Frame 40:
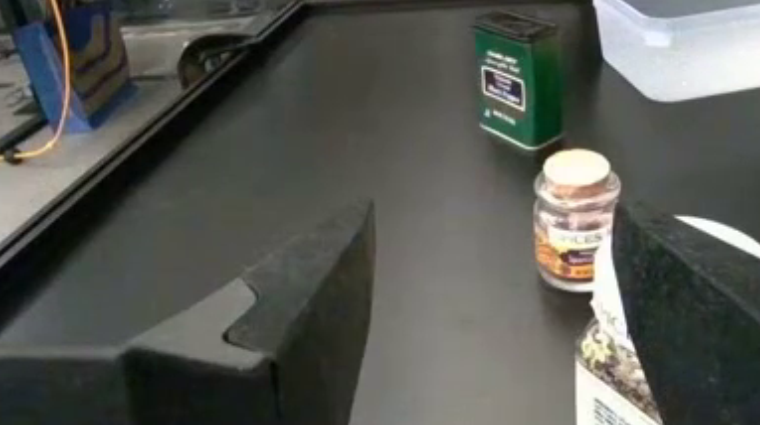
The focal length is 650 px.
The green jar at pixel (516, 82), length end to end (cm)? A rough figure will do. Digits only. 9
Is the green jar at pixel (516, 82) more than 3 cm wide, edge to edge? Yes.
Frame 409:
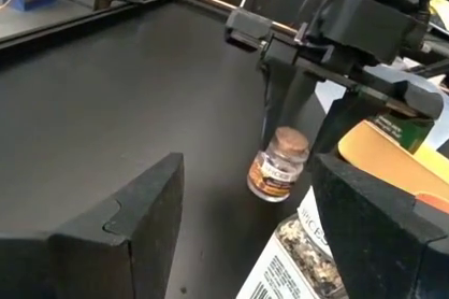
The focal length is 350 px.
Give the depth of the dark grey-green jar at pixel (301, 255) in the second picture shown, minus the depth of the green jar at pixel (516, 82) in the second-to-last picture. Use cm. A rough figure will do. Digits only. -26
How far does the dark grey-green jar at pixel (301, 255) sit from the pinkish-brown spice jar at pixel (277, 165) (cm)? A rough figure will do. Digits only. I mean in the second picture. 13
